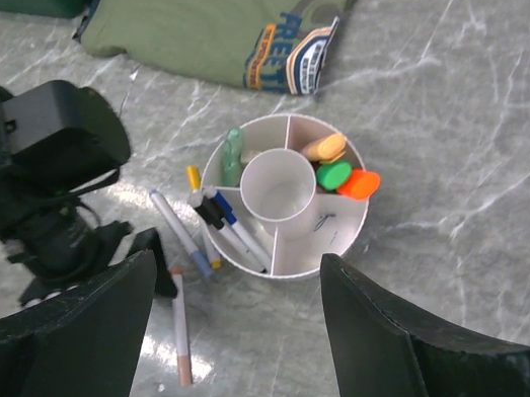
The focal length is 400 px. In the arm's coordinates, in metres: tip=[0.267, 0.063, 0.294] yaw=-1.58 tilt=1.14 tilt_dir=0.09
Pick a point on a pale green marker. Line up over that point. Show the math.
Pale green marker: at (233, 153)
Where the gripper would land: (303, 295)
Gap right in the image ≈ -0.052 m
Gap up in the image ≈ 0.125 m
Image right, in the arm's axes = (cos(yaw), sin(yaw)) = (cos(-1.58), sin(-1.58)) = (-0.009, -1.000)
Image up, in the arm's axes = (-sin(yaw), cos(yaw)) = (1.000, -0.009)
Move = gap right · image right + gap up · image up = -0.052 · (-0.009, -1.000) + 0.125 · (1.000, -0.009) = (0.125, 0.051) m
New position = tip + move = (0.267, 0.063) + (0.125, 0.051) = (0.392, 0.114) m
Length of the move = √(0.125² + 0.051²) = 0.135 m
Already lined up (within 0.02 m)? 0.135 ≥ 0.02, so no
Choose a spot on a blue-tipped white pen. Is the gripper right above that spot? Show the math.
Blue-tipped white pen: at (179, 232)
Where the gripper would land: (303, 295)
Gap right in the image ≈ -0.136 m
Gap up in the image ≈ 0.071 m
Image right, in the arm's axes = (cos(yaw), sin(yaw)) = (cos(-1.58), sin(-1.58)) = (-0.009, -1.000)
Image up, in the arm's axes = (-sin(yaw), cos(yaw)) = (1.000, -0.009)
Move = gap right · image right + gap up · image up = -0.136 · (-0.009, -1.000) + 0.071 · (1.000, -0.009) = (0.072, 0.135) m
New position = tip + move = (0.267, 0.063) + (0.072, 0.135) = (0.339, 0.198) m
Length of the move = √(0.072² + 0.135²) = 0.153 m
Lined up (within 0.02 m)? 0.153 ≥ 0.02, so no
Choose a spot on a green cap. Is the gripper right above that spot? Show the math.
Green cap: at (331, 176)
Where the gripper would land: (303, 295)
Gap right in the image ≈ 0.036 m
Gap up in the image ≈ 0.086 m
Image right, in the arm's axes = (cos(yaw), sin(yaw)) = (cos(-1.58), sin(-1.58)) = (-0.009, -1.000)
Image up, in the arm's axes = (-sin(yaw), cos(yaw)) = (1.000, -0.009)
Move = gap right · image right + gap up · image up = 0.036 · (-0.009, -1.000) + 0.086 · (1.000, -0.009) = (0.086, -0.037) m
New position = tip + move = (0.267, 0.063) + (0.086, -0.037) = (0.353, 0.026) m
Length of the move = √(0.086² + (-0.037)²) = 0.094 m
Lined up (within 0.02 m)? 0.094 ≥ 0.02, so no
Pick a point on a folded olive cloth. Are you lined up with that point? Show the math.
Folded olive cloth: at (212, 21)
Where the gripper would land: (303, 295)
Gap right in the image ≈ -0.101 m
Gap up in the image ≈ 0.336 m
Image right, in the arm's axes = (cos(yaw), sin(yaw)) = (cos(-1.58), sin(-1.58)) = (-0.009, -1.000)
Image up, in the arm's axes = (-sin(yaw), cos(yaw)) = (1.000, -0.009)
Move = gap right · image right + gap up · image up = -0.101 · (-0.009, -1.000) + 0.336 · (1.000, -0.009) = (0.337, 0.098) m
New position = tip + move = (0.267, 0.063) + (0.337, 0.098) = (0.604, 0.161) m
Length of the move = √(0.337² + 0.098²) = 0.351 m
Lined up (within 0.02 m)? 0.351 ≥ 0.02, so no
